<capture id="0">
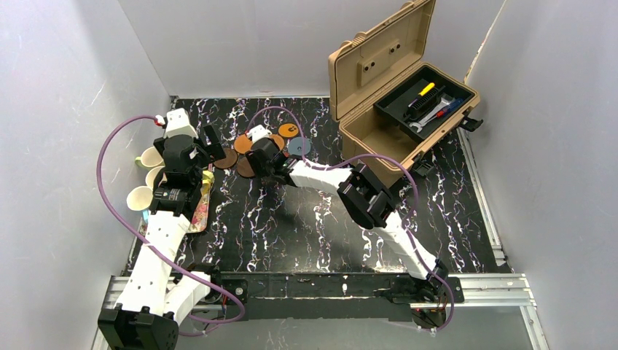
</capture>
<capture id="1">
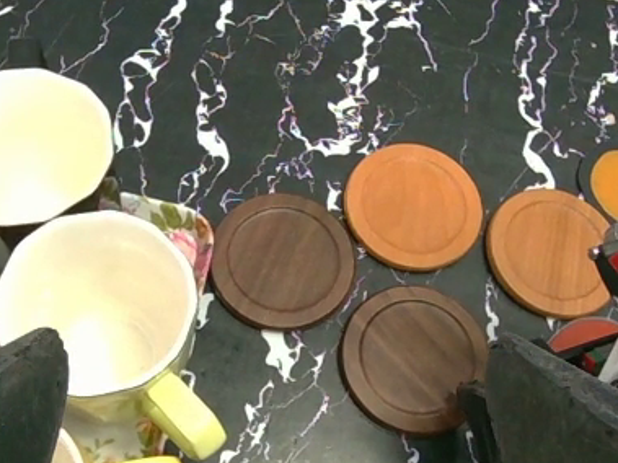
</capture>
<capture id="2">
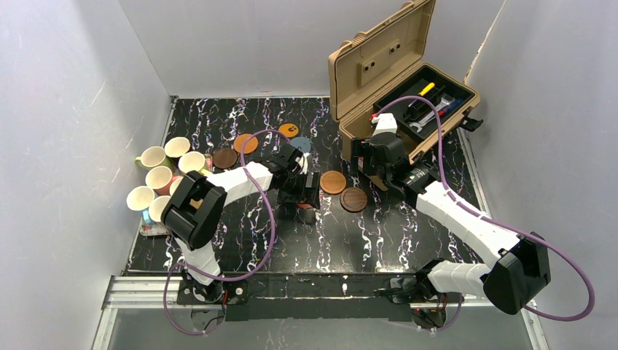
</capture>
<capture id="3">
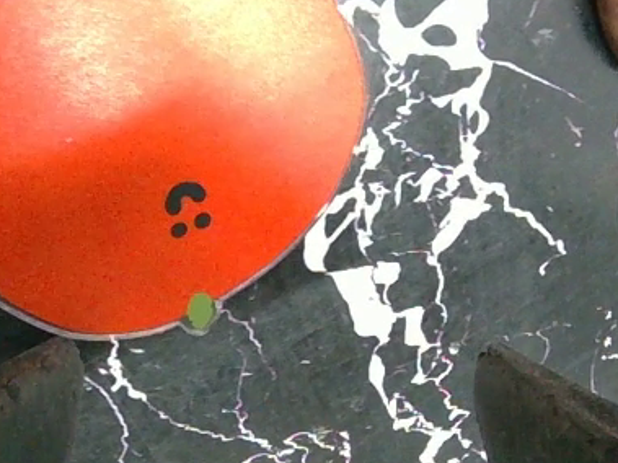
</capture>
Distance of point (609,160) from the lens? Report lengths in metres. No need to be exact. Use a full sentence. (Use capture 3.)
Point (609,160) sits 0.20 metres from the camera.

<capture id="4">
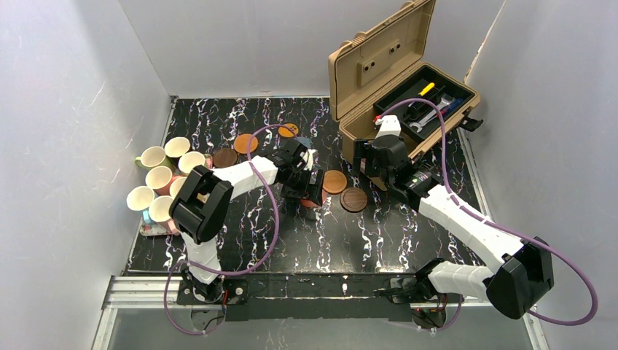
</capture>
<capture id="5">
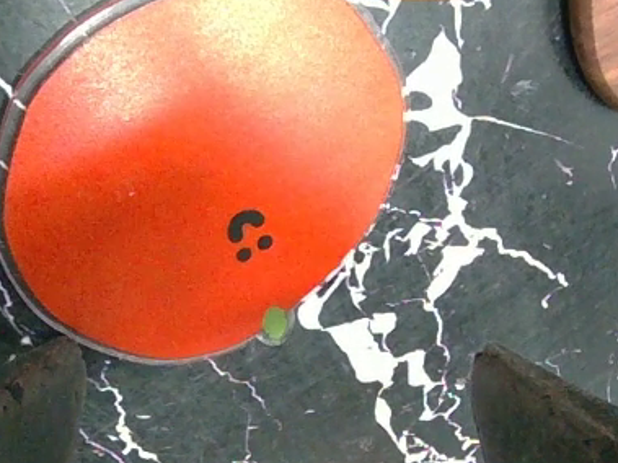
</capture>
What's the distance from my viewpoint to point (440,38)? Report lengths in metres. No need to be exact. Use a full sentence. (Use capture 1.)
Relative to the camera, point (440,38) sits at a depth of 0.53 metres.

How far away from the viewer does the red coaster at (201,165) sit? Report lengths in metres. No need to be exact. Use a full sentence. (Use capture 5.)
The distance between the lens and the red coaster at (201,165) is 0.13 metres.

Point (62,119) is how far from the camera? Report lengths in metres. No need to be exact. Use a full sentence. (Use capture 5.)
From the lens, point (62,119) is about 0.12 metres away.

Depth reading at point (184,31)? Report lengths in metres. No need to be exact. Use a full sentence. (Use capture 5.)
From the lens, point (184,31) is about 0.12 metres away.

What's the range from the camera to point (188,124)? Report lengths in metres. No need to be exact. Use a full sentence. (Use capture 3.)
Relative to the camera, point (188,124) sits at a depth of 0.13 metres.

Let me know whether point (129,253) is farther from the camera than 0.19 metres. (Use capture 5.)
no

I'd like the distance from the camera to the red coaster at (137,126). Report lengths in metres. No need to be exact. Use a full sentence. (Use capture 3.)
The distance from the camera to the red coaster at (137,126) comes out to 0.13 metres.

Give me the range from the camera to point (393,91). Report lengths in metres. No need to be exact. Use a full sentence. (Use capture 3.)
From the lens, point (393,91) is about 0.16 metres away.

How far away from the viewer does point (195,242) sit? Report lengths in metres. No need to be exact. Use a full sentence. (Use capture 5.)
Point (195,242) sits 0.14 metres from the camera.

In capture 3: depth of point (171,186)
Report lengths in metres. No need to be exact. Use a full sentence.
The distance from the camera to point (171,186) is 0.13 metres.

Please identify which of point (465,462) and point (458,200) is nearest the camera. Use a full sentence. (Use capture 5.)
Looking at point (465,462) and point (458,200), what sits nearer the lens is point (458,200).

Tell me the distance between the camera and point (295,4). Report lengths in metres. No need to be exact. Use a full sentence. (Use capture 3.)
The distance from the camera to point (295,4) comes out to 0.13 metres.

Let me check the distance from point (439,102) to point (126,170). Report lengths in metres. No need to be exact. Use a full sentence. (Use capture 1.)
The Euclidean distance from point (439,102) to point (126,170) measures 0.22 metres.

